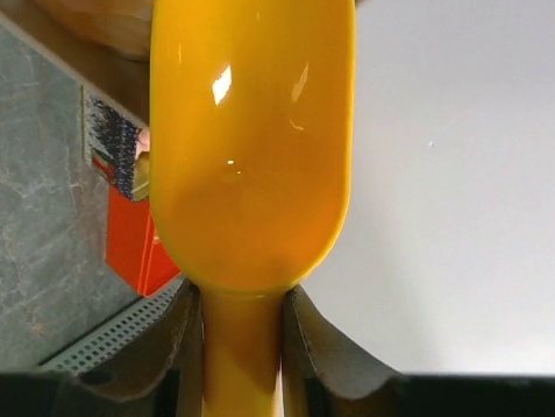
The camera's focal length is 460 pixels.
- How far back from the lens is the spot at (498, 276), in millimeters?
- 570 millimeters.
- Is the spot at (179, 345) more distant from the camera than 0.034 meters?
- Yep.
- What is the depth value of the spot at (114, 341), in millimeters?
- 572 millimeters.
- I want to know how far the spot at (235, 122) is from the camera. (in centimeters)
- 11 centimeters.
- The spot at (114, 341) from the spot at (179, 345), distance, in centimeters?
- 54 centimeters.
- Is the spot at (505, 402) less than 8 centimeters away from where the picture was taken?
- Yep.
